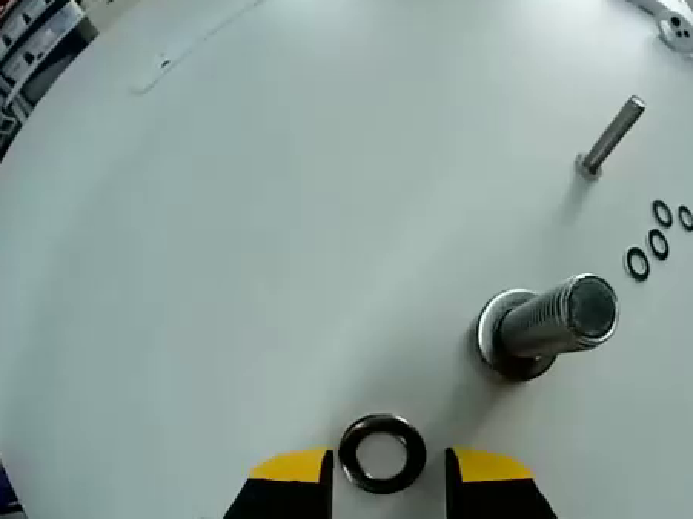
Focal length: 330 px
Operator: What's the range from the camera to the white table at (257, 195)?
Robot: About 16.9 cm.
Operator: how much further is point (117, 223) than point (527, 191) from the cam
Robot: About 4.3 cm.
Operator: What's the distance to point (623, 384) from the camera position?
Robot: About 10.5 cm.
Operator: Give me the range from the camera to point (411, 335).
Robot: About 13.2 cm.
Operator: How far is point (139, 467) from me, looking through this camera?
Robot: About 13.1 cm.
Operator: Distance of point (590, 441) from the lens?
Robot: About 10.0 cm.
